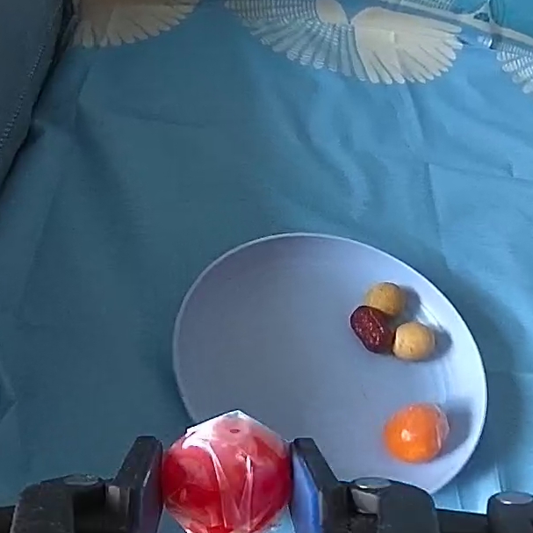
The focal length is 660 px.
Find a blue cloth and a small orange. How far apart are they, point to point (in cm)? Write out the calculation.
Blue cloth: at (336, 166), depth ~ 53.1 cm
Small orange: at (415, 431), depth ~ 35.5 cm
Gap in the image plane ~ 18.5 cm
Depth gap = 53.1 - 35.5 = 17.6 cm
Straight-line distance = sqrt(gap in the image plane**2 + depth gap**2) = sqrt(18.5**2 + 17.6**2) = 25.5 cm
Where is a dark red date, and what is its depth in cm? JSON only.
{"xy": [369, 328], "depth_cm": 40.9}
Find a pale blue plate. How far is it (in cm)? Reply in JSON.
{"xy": [248, 315], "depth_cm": 41.1}
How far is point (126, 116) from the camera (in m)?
0.529
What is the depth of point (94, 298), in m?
0.410
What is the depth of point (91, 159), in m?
0.490
